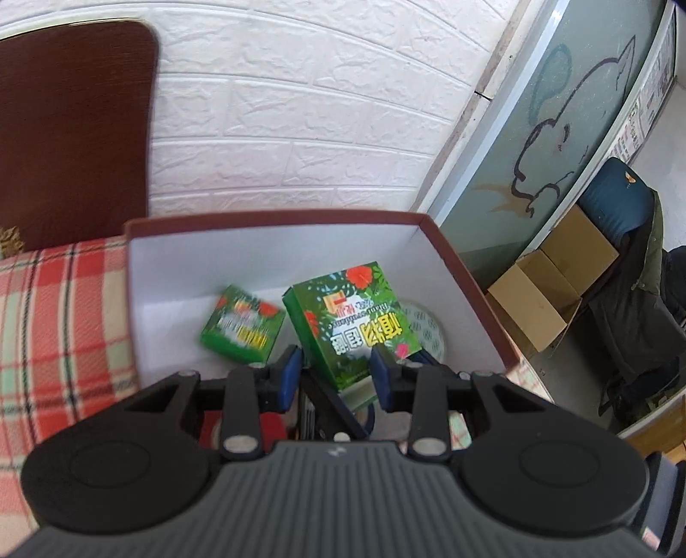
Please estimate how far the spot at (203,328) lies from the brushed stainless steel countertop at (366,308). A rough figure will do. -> No brushed stainless steel countertop visible.
